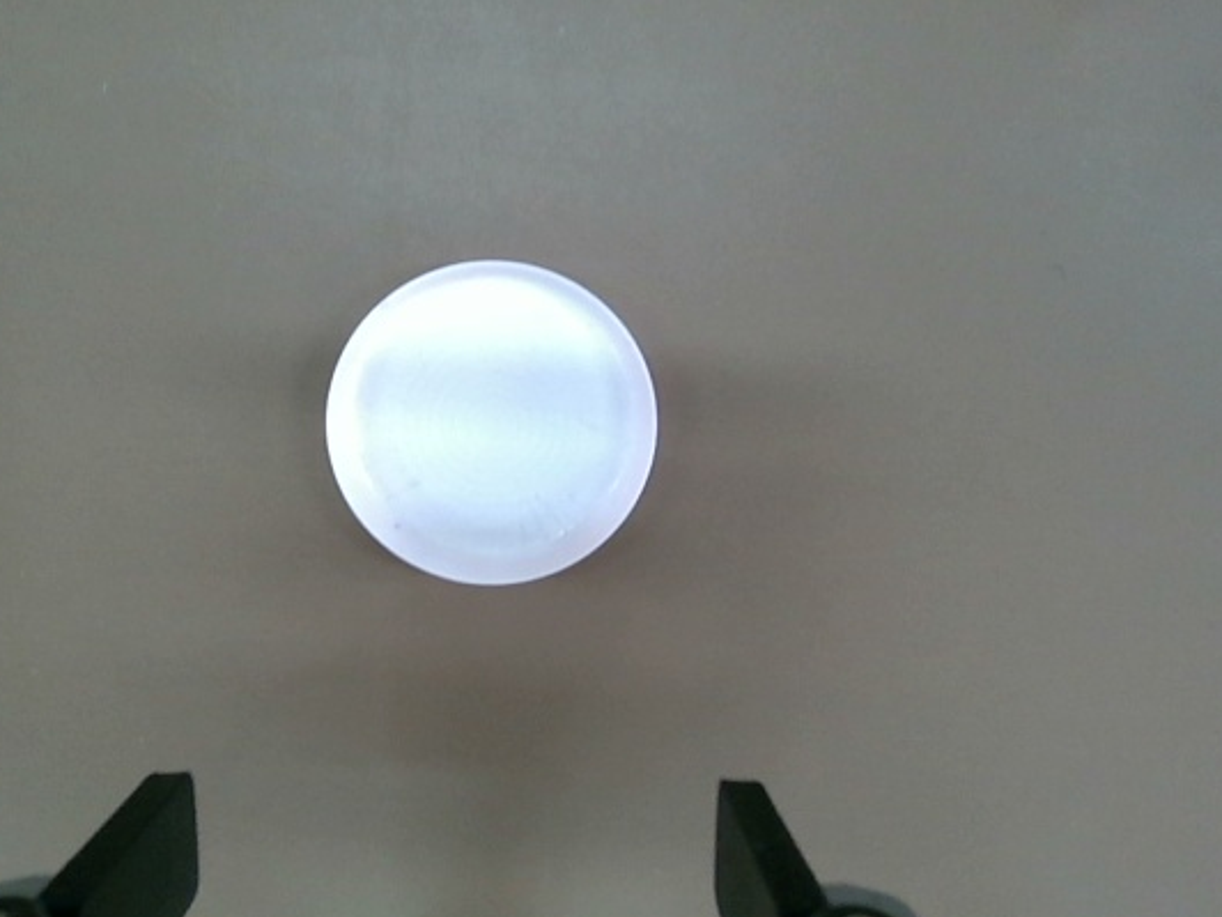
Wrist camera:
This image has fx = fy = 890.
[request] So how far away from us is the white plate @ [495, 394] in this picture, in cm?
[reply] About 50.8 cm.
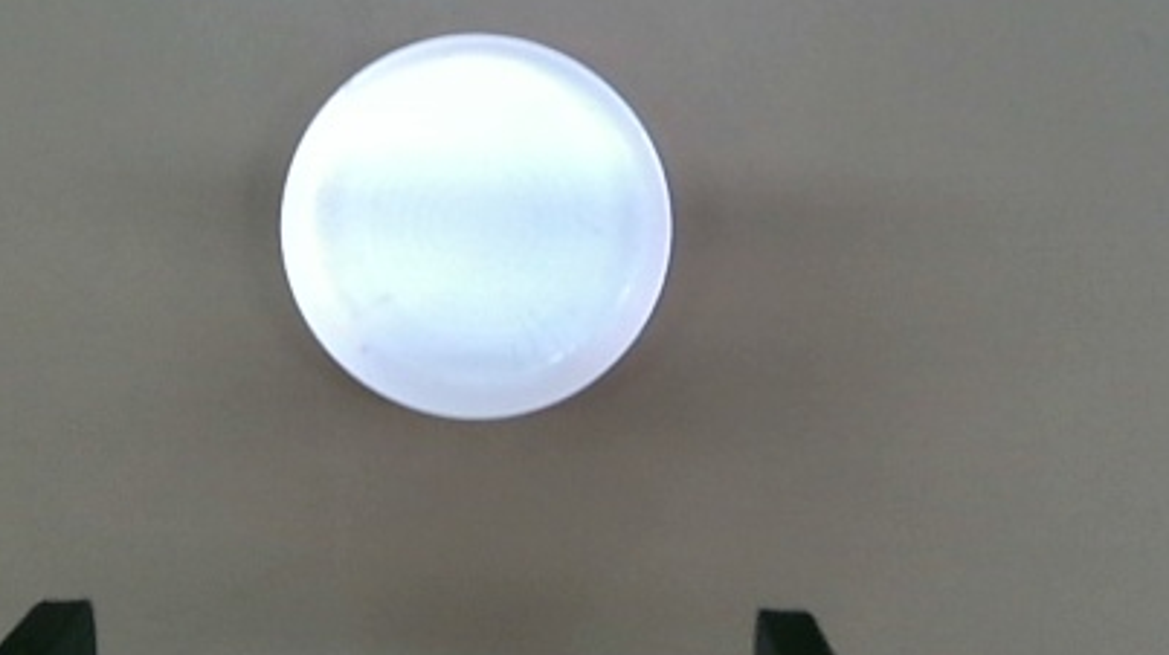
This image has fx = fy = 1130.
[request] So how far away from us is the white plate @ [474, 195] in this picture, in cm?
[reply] About 54.4 cm.
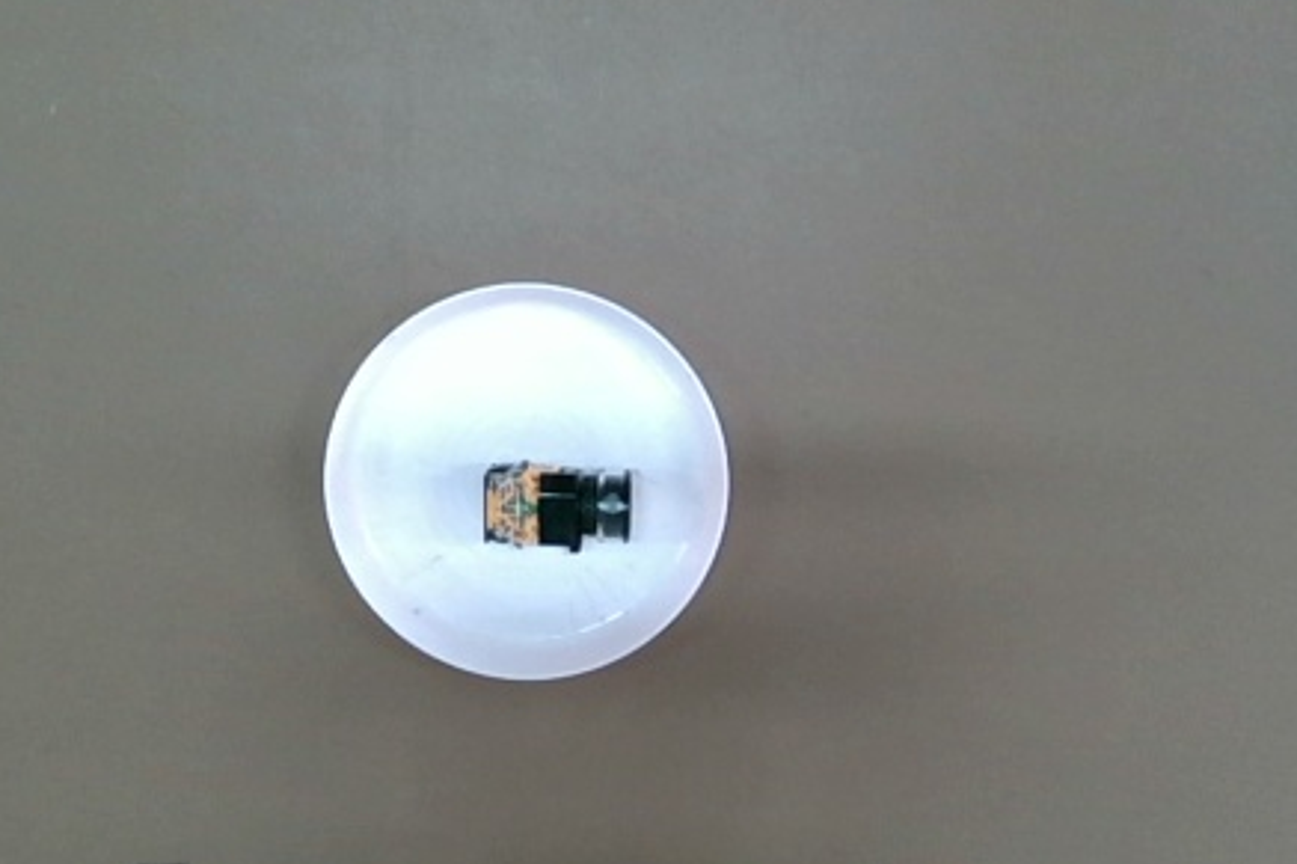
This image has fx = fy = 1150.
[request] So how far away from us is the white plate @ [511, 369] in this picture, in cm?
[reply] About 53.2 cm.
